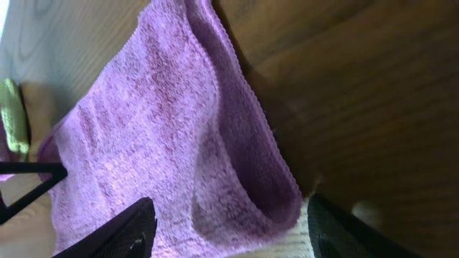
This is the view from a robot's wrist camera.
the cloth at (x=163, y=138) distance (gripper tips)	68 mm
